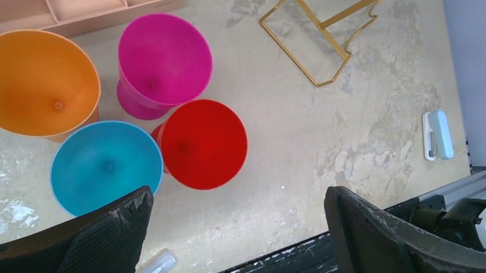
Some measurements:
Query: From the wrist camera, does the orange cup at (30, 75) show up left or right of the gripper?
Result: left
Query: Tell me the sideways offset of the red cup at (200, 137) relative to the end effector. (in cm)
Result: 6.2 left
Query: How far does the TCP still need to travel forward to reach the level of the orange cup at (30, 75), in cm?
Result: 14.9
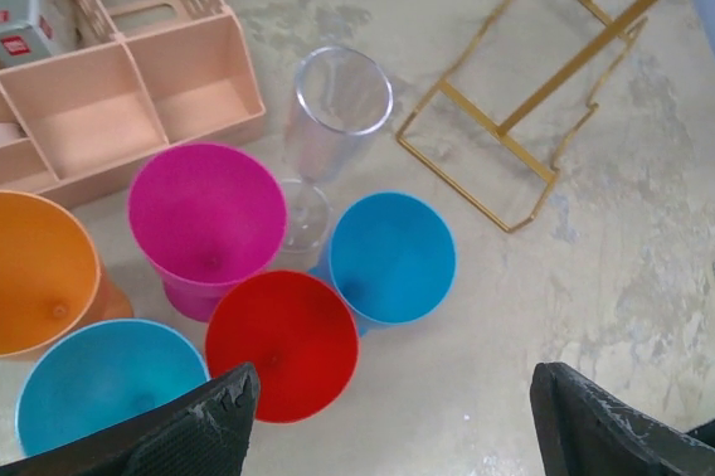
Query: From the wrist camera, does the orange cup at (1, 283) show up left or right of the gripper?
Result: left
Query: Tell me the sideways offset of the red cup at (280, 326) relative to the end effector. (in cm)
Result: 9.6 left
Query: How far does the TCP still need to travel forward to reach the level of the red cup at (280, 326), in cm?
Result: 14.1
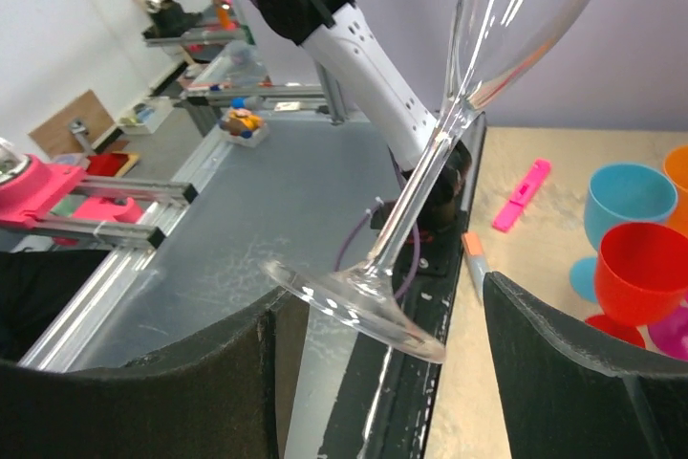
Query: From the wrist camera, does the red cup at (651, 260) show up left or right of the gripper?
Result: right
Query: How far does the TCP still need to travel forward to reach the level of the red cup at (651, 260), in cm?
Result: 15.5
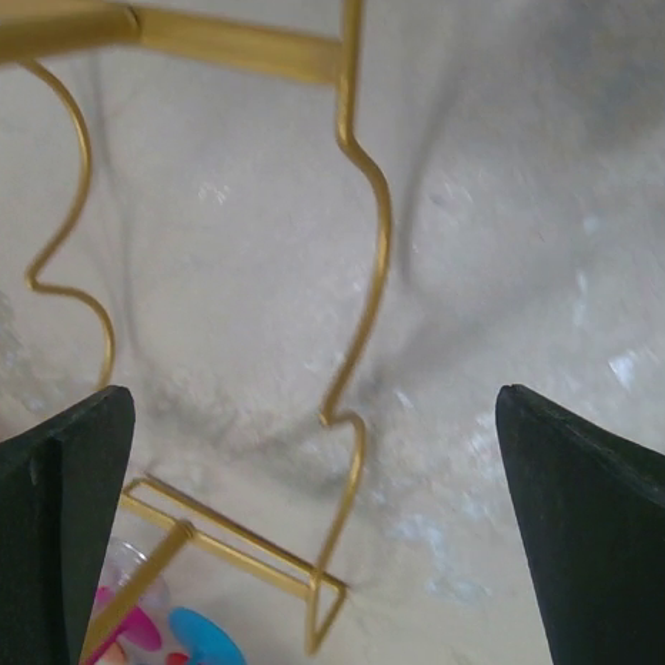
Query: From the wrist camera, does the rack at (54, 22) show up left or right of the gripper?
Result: left
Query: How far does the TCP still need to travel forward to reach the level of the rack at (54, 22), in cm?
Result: 8.0
